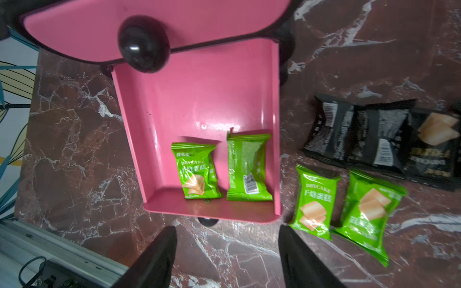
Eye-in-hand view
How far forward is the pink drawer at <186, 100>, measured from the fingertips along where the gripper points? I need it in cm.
13.4 cm along the approach axis.
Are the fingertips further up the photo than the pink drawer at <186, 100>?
No.
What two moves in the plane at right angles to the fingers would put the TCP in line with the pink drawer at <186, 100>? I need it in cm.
5.0 cm left and 4.2 cm up, then it's aligned.
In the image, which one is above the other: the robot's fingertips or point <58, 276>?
The robot's fingertips appear above point <58, 276> in the image.
